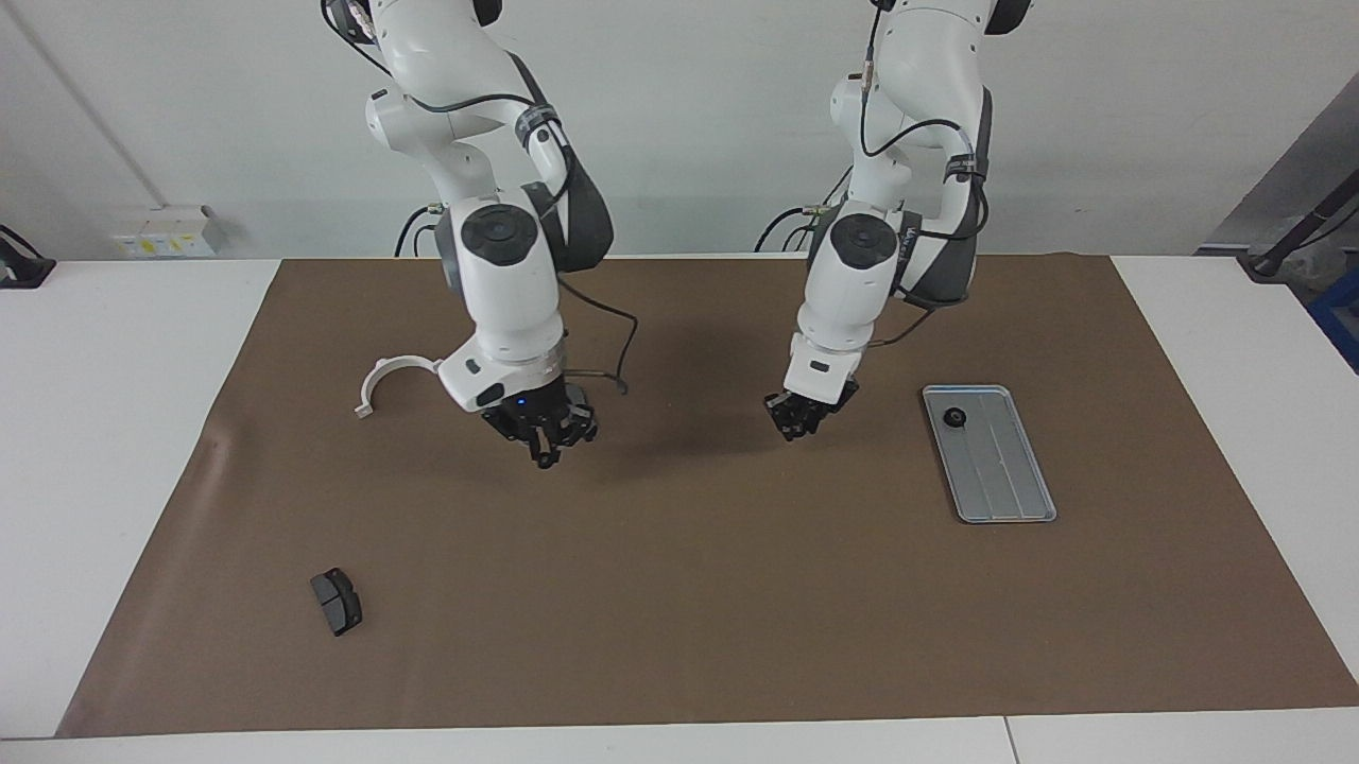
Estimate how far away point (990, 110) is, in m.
1.731
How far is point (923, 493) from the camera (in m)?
0.964
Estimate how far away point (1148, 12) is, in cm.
153.2
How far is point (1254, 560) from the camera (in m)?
0.923
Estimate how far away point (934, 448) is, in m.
1.004
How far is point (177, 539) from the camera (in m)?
0.900
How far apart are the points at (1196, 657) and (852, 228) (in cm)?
71.8
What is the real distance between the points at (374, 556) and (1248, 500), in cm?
127.5
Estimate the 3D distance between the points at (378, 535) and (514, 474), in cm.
20.0
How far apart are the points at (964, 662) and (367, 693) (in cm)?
74.1
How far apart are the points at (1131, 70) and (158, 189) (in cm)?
258.9
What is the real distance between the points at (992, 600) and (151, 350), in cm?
136.4
